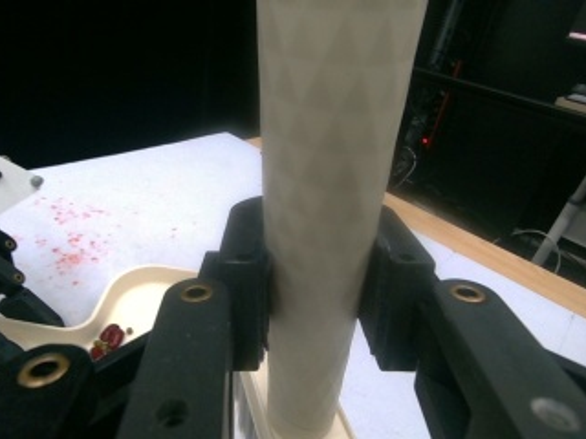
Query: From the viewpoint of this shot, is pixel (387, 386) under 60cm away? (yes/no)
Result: yes
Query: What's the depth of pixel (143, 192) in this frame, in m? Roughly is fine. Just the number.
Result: 0.45
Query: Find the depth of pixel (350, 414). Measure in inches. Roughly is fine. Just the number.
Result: 10
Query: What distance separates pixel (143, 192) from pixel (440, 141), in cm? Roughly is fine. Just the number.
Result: 174
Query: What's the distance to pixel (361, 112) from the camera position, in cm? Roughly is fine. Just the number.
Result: 6
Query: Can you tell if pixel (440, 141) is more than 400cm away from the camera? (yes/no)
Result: no
